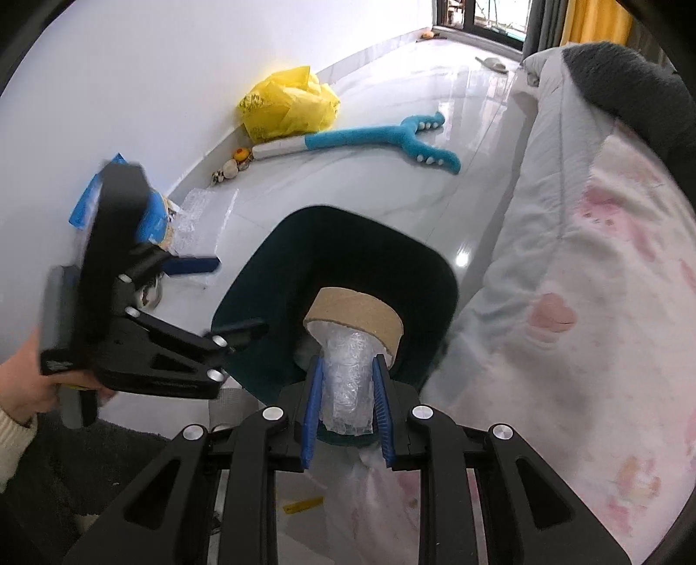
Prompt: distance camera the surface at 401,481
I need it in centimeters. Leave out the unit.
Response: 13.1

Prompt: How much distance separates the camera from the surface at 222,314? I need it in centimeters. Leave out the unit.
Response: 27.8

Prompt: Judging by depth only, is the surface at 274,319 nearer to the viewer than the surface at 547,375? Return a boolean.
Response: False

